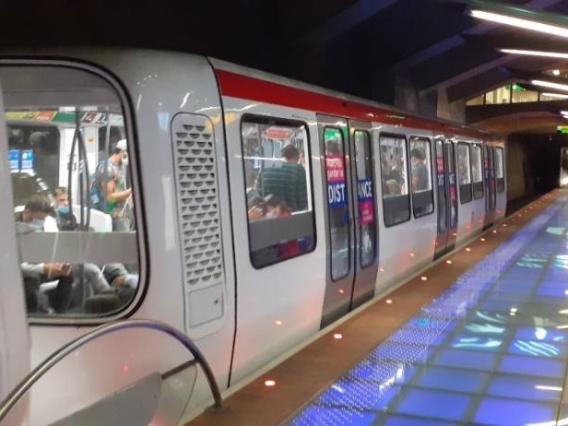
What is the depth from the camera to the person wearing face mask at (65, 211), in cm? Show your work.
Edge pixels: (58, 186), (72, 230)
Actual size across the line of sight ≈ 27.7 cm
Apparent size = √((72 − 58)² + (230 − 186)²) = 46 px
Focal length ≈ 720 px
Depth = focal length × actual size ÷ apparent size = 720 × 27.7 ÷ 46 = 433.6 cm
